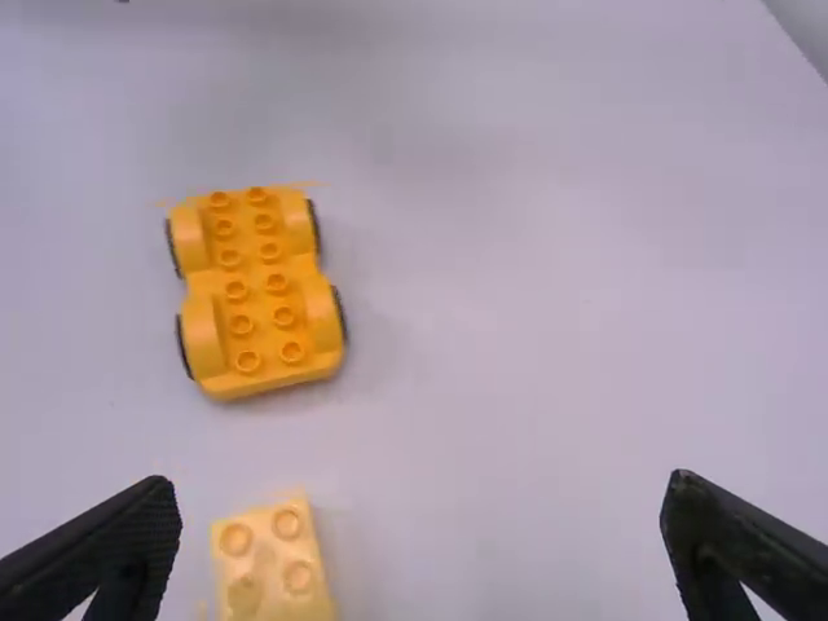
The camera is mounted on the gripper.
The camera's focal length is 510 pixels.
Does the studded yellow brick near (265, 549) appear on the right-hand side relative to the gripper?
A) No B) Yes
A)
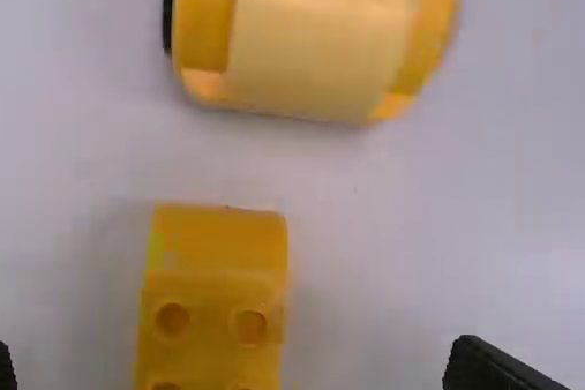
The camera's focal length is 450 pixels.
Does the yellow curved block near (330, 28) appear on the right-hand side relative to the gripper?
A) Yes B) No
A)
